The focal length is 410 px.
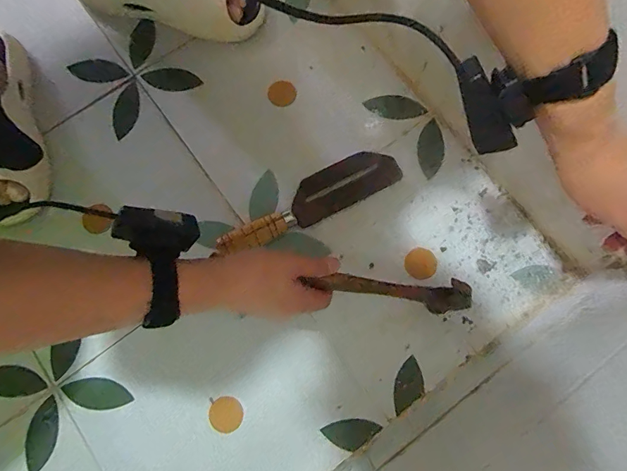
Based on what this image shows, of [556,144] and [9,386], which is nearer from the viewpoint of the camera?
[556,144]

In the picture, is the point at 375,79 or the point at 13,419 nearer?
the point at 375,79

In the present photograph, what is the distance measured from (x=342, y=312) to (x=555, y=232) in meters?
0.277

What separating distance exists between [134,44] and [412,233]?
18.80 inches

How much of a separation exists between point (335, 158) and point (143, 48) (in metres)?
0.323

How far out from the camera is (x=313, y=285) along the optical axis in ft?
1.376

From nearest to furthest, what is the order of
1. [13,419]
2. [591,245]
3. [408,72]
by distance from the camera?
[591,245] < [408,72] < [13,419]

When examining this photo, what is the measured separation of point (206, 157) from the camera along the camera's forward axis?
1.796 feet

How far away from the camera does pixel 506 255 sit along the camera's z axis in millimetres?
515

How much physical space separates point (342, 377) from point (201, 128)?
376mm

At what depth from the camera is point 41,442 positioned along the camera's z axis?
473mm

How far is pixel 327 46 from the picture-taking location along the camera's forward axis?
579 millimetres

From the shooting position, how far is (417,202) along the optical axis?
533mm

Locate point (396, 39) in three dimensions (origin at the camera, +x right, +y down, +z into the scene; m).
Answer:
(0.111, -0.262, 0.543)

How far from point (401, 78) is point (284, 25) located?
0.614 ft

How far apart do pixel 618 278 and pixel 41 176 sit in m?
0.681

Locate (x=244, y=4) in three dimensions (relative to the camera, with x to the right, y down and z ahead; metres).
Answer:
(-0.095, -0.316, 0.555)

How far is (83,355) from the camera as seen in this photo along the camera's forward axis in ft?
1.639

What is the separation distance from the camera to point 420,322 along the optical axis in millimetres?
500

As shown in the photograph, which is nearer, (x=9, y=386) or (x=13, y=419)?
(x=9, y=386)

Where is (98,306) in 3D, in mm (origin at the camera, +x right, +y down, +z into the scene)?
(-169, 56, 319)

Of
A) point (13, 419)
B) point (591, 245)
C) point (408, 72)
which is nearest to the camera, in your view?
point (591, 245)

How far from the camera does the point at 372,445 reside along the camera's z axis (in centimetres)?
47.1
